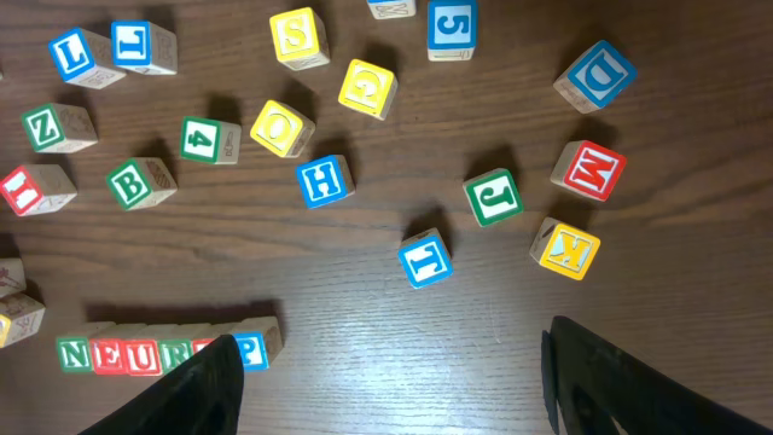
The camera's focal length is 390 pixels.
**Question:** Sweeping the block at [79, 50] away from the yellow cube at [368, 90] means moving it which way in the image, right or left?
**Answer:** Left.

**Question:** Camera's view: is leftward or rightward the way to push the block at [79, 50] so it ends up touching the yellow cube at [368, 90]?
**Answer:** Rightward.

